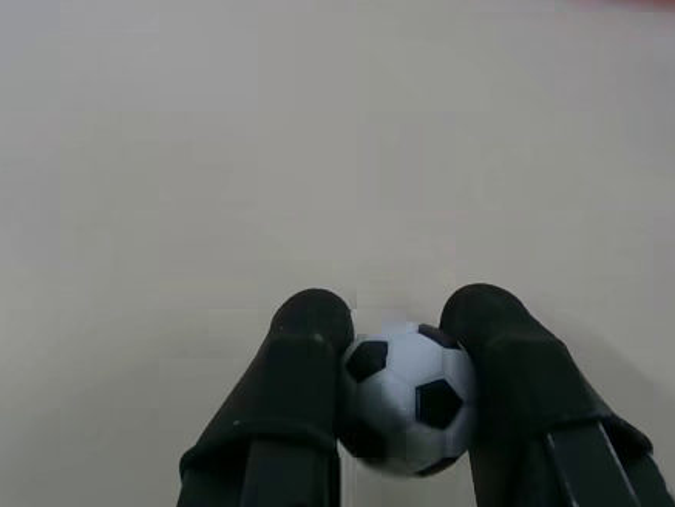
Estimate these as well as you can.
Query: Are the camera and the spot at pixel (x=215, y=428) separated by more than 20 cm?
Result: no
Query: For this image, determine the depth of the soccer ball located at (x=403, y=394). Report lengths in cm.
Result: 7.4
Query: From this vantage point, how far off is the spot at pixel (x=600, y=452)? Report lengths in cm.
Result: 6.0
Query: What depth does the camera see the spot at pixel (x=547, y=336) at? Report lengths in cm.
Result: 7.7
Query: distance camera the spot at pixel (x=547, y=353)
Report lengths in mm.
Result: 72
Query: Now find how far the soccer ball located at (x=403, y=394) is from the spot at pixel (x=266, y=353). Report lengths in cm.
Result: 1.8
